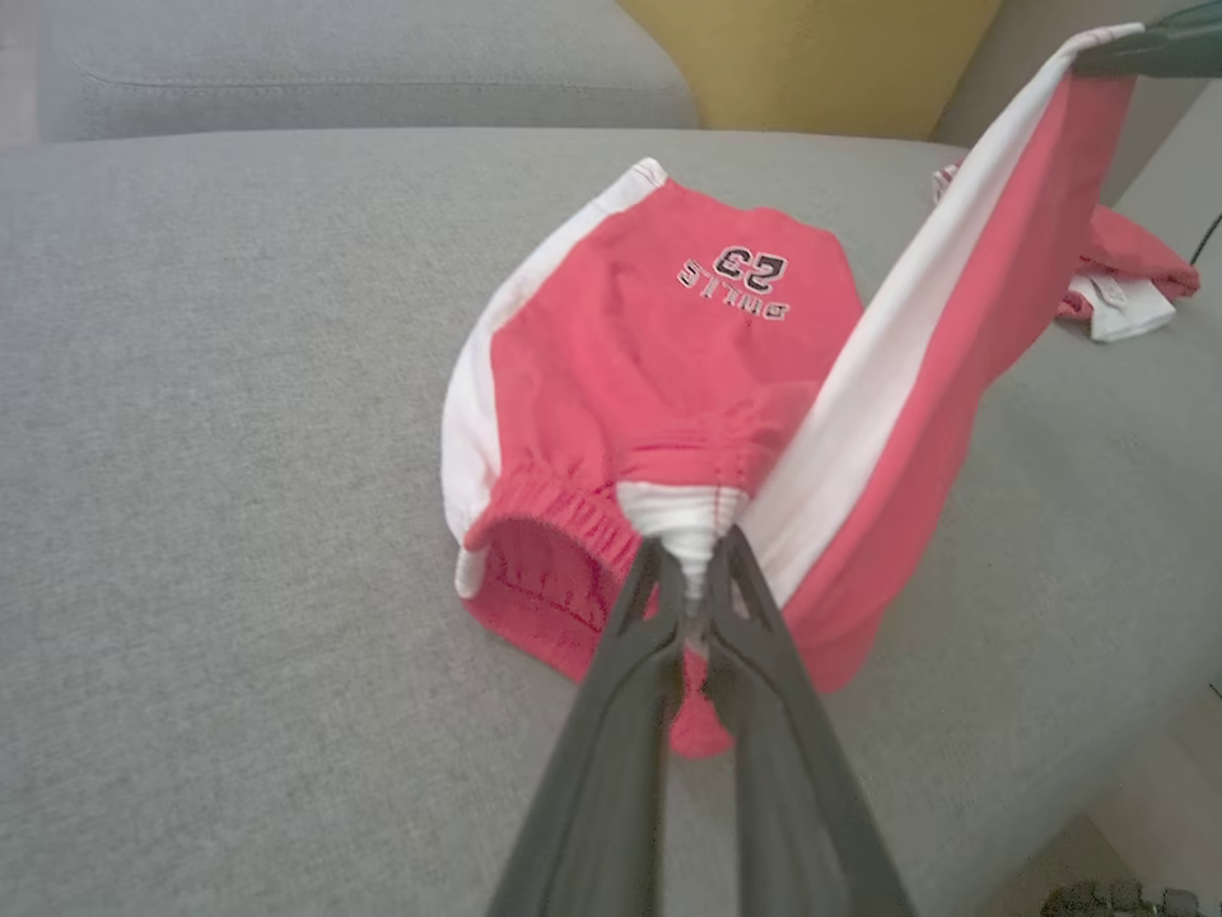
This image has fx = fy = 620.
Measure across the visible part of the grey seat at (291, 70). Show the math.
Actual span ≈ 53.4 cm
Endpoints: (40, 70), (676, 70)
Span in pixels = 676 − 40 = 636 px
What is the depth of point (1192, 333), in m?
0.487
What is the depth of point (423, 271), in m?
0.281
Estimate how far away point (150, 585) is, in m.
0.177
